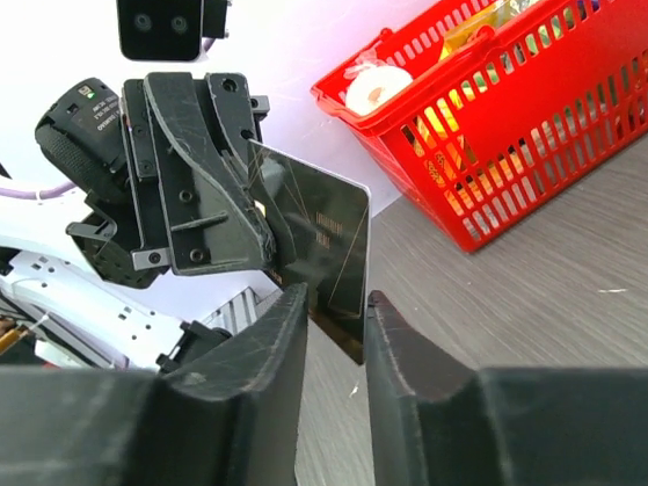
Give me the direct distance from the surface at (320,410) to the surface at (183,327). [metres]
About 0.187 metres.
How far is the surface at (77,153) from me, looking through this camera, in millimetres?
Maybe 291 millimetres.
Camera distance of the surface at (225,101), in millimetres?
233 millimetres, roughly.
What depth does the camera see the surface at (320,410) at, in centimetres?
Looks like 53.4 centimetres.
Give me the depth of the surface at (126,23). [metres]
The camera is 0.231 metres from the surface at (126,23).
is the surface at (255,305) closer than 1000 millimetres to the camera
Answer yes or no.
Yes
